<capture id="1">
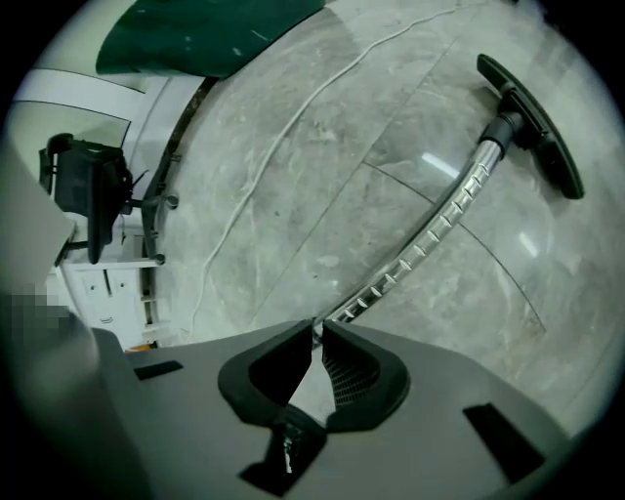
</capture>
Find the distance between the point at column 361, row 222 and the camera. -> 0.184 metres
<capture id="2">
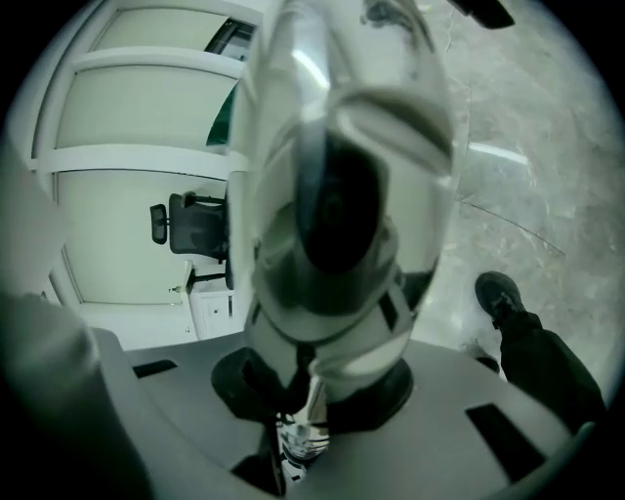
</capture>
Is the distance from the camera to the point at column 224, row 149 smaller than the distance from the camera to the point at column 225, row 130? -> no
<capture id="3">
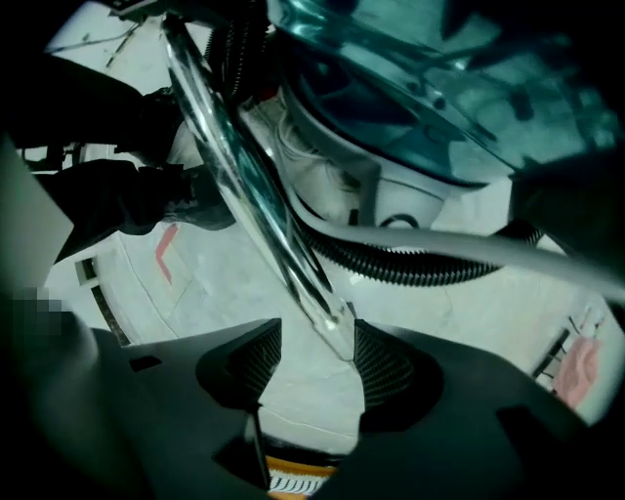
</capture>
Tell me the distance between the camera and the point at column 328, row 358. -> 0.286 metres
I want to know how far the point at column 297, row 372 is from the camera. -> 0.300 metres
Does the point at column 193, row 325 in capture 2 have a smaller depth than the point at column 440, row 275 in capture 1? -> no
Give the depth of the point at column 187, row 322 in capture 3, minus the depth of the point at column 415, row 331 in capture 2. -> -0.101 metres
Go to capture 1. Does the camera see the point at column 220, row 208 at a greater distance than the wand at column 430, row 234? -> yes
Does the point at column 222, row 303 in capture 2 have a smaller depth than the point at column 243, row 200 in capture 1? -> no
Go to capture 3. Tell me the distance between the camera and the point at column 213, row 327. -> 0.300 metres
